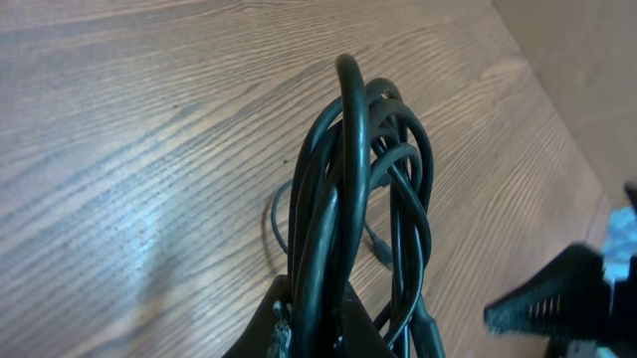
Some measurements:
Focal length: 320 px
[request] Please compute the straight-line distance between the spot at pixel (18, 176) and the spot at pixel (226, 339). Measure in inches. Round it. Number only.
[reply] 7
[request] Kindly provide the distance between the spot at pixel (443, 51) and the spot at pixel (564, 285). Measure in inches. Round it. Number only.
[reply] 18
[request] In this picture, how far from the camera is the spot at pixel (514, 200)? Measure in inches. Round it. Number only.
[reply] 20
[request] Is the spot at pixel (564, 285) further away from the camera than the spot at pixel (173, 38)? Write 1 for yes and 0 for no.
[reply] 0
